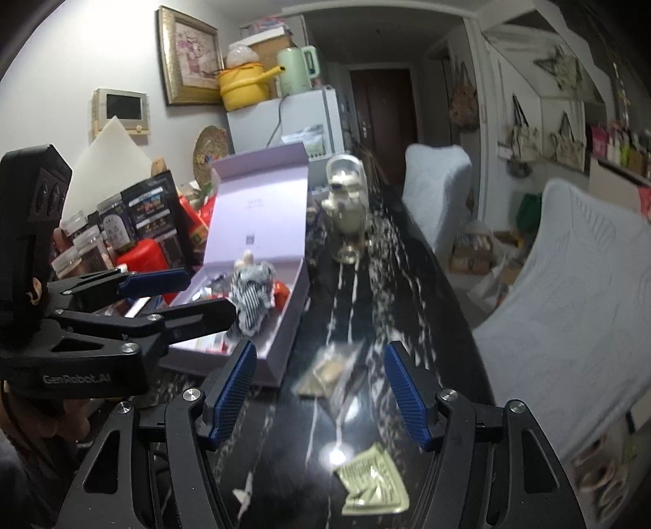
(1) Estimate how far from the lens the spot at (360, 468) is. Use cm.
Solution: about 18.6 centimeters
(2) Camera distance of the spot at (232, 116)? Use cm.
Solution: about 94.6 centimeters
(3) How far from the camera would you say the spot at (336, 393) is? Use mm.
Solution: about 242 millimeters
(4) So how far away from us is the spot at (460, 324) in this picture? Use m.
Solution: about 0.332 meters
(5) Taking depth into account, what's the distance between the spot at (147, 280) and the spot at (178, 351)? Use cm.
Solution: about 18.8 centimeters
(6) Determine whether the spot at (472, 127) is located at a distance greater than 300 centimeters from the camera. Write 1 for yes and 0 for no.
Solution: 0
